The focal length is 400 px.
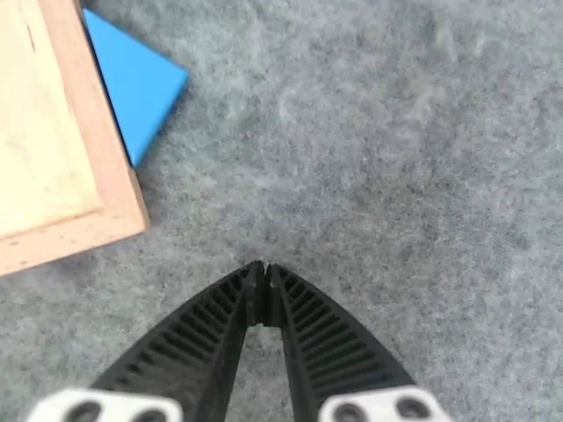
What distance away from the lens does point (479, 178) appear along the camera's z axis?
0.498 feet

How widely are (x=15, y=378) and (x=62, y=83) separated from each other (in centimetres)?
9.2

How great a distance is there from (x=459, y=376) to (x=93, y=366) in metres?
0.129

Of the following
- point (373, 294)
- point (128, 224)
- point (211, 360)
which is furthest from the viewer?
point (373, 294)

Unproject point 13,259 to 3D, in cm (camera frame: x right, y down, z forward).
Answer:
(-7.7, 1.6, 11.7)

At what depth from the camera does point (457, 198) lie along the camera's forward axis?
15.0cm

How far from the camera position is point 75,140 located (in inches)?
4.88

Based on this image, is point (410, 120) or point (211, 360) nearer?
point (211, 360)

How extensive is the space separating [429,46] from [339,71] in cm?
3.7

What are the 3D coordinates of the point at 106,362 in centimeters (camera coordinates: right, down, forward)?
(-5.5, 5.0, 12.8)

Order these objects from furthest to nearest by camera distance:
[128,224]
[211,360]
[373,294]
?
[373,294] > [128,224] > [211,360]

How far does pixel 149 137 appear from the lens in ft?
0.411

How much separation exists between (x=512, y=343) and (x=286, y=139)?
11.6 centimetres

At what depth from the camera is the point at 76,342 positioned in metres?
0.126

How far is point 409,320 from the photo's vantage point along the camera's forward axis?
14.6cm

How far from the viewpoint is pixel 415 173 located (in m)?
0.147

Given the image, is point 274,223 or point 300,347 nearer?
point 300,347

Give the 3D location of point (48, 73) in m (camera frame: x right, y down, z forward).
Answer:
(-0.070, -0.041, 0.123)

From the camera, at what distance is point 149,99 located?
12.5 cm

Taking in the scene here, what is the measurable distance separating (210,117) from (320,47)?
0.153 feet

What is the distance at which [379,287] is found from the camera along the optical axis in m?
0.144

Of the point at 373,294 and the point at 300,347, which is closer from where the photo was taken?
the point at 300,347

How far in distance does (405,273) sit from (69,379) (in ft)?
0.386
